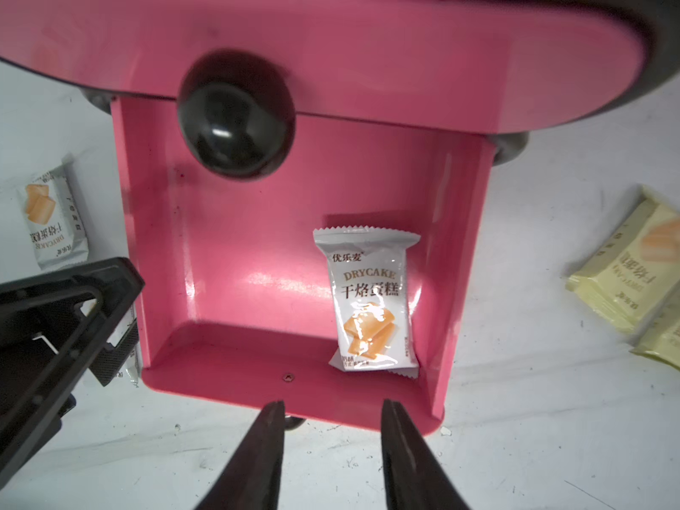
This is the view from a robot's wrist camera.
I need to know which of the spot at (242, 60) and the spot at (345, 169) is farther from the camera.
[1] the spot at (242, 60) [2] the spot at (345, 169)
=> 2
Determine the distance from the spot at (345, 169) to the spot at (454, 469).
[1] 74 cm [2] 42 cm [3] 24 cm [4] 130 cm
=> 3
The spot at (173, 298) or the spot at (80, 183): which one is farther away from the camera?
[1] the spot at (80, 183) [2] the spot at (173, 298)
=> 1
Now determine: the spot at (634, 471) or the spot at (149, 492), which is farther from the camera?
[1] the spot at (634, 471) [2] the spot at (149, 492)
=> 2
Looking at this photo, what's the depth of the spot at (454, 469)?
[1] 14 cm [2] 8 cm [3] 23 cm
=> 3
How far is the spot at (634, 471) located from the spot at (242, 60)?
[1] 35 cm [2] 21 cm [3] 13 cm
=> 1
